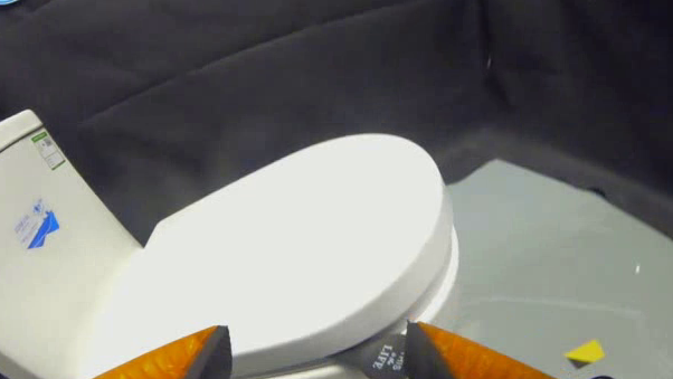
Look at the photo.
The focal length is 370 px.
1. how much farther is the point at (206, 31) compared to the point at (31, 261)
Something like 16.5 inches.
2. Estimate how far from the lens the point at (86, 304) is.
Around 14.5 inches.
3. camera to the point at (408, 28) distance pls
The point at (408, 28) sits about 32.9 inches away.
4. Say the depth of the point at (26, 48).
I'd say 24.0 inches.
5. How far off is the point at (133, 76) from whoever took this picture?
The camera is 29.0 inches from the point at (133, 76).
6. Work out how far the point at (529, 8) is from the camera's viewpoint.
Roughly 28.3 inches.
